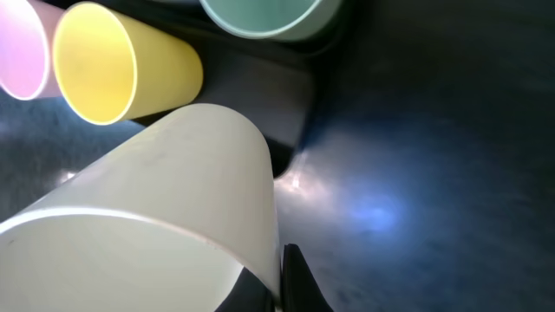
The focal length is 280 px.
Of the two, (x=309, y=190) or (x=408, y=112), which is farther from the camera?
(x=309, y=190)

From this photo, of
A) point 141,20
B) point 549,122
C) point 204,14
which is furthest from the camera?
point 141,20

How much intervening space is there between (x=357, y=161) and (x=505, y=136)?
0.090 m

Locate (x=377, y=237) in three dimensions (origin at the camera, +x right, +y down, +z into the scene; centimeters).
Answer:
(7.8, 6.1, 21.7)

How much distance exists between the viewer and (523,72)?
164 millimetres

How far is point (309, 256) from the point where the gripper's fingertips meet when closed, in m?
0.154

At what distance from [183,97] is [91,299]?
0.528 feet

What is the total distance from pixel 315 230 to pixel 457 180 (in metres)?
0.110

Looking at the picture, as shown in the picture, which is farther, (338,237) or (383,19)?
(338,237)

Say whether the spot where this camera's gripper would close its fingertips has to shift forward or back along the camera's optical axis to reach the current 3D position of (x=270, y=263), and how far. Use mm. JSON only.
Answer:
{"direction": "back", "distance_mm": 27}

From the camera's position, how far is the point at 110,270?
0.310ft

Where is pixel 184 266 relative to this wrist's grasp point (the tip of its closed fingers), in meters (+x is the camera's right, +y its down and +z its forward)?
(-0.034, 0.009, 0.005)

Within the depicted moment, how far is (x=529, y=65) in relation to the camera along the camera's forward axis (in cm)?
16.3

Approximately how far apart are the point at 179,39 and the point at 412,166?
0.667 ft

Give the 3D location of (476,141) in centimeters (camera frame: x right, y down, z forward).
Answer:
(12.8, -1.1, 18.0)

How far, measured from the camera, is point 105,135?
0.987ft

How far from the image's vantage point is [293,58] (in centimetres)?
20.9

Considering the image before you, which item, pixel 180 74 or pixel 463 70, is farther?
pixel 180 74

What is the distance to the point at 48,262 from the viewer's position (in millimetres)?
85

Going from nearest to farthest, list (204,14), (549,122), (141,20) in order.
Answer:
1. (549,122)
2. (204,14)
3. (141,20)

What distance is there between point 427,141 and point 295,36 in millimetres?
113

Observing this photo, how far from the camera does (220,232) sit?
2.40 inches

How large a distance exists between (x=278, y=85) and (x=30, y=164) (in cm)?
35.4

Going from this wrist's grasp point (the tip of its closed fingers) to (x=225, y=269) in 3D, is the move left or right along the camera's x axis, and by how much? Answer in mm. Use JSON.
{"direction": "left", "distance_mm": 19}

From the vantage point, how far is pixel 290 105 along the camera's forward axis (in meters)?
0.218

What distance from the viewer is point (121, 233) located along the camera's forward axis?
10.0 centimetres

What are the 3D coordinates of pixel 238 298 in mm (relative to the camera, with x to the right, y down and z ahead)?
(-9, 32, 64)
